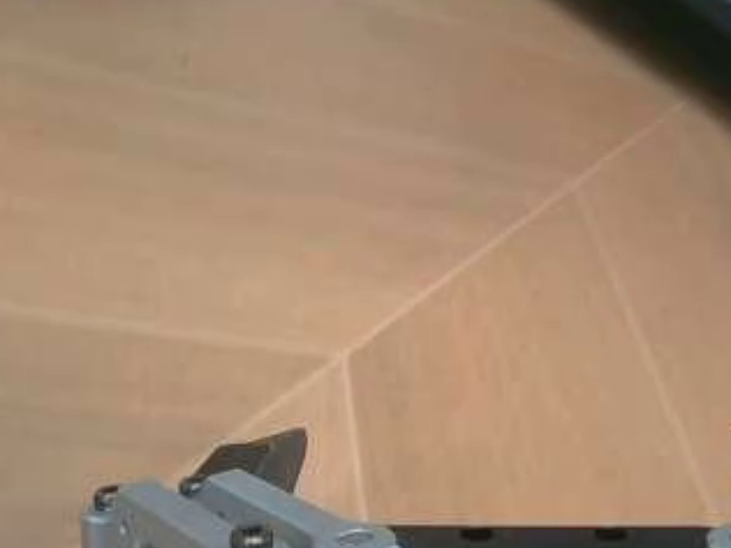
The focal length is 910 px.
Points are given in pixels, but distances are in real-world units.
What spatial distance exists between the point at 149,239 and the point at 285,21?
19.5 cm

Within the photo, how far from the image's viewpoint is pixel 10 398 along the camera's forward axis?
10.93 inches

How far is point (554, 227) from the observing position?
0.44m

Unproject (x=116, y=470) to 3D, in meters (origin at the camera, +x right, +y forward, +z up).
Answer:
(-0.070, 0.272, -0.056)

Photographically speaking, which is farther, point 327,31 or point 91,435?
point 327,31

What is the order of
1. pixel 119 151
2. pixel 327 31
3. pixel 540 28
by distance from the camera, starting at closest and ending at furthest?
pixel 119 151, pixel 327 31, pixel 540 28

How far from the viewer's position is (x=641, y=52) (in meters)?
0.64

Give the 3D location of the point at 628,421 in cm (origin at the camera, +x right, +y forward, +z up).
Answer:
(10.7, 35.9, -6.0)

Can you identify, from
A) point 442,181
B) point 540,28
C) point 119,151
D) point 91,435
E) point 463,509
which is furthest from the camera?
point 540,28

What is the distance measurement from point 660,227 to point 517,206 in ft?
0.30

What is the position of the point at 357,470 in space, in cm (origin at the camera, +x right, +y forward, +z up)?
(-0.2, 29.9, -6.4)

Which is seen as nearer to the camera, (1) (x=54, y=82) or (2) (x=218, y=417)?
(2) (x=218, y=417)

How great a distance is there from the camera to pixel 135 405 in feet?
0.95

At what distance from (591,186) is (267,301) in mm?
217

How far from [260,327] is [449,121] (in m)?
0.19

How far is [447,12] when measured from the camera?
57.0 cm

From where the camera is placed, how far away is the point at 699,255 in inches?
18.45

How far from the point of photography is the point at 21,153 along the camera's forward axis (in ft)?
1.16

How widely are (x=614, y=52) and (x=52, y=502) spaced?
49.4cm

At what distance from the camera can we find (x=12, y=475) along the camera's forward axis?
26.2 cm

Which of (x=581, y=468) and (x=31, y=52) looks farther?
(x=31, y=52)

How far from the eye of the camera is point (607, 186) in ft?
1.59

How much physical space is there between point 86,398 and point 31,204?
87mm
